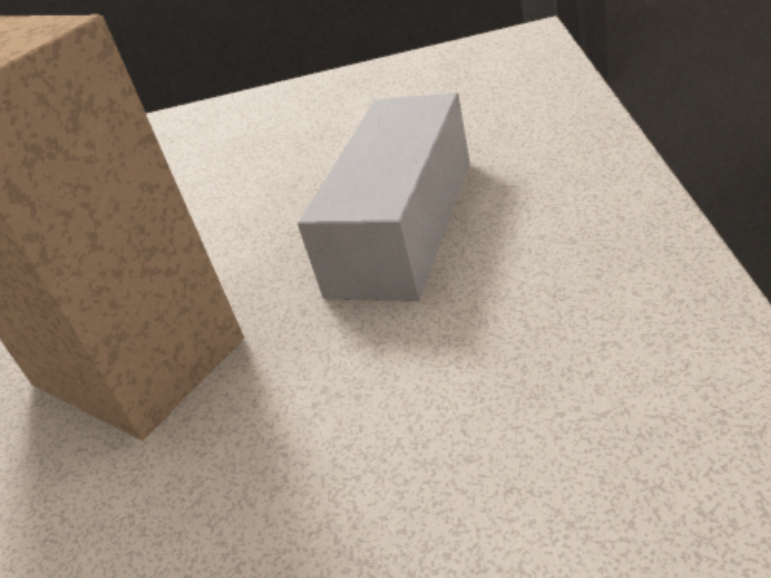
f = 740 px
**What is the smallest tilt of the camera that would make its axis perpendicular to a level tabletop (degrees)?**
52

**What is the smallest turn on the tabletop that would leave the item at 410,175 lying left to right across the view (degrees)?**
74

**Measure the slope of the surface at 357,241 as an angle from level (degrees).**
90

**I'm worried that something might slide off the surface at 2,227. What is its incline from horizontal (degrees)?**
89

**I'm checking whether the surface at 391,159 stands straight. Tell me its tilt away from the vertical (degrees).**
90

